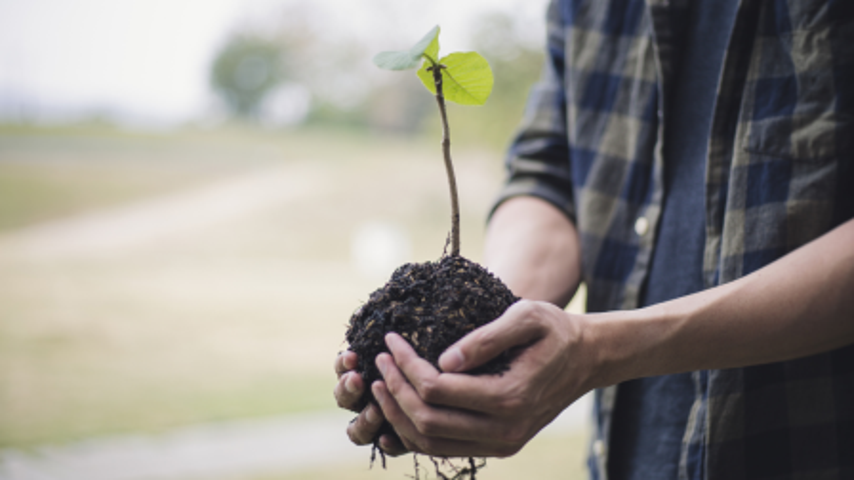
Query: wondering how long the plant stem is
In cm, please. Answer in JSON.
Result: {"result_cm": 13.4}
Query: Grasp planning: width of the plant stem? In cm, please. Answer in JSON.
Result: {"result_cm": 0.6}
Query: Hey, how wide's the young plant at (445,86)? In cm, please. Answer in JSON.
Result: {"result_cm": 7.7}
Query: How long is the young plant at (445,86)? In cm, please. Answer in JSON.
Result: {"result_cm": 15.7}
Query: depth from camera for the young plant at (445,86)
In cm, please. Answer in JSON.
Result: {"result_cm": 54.4}
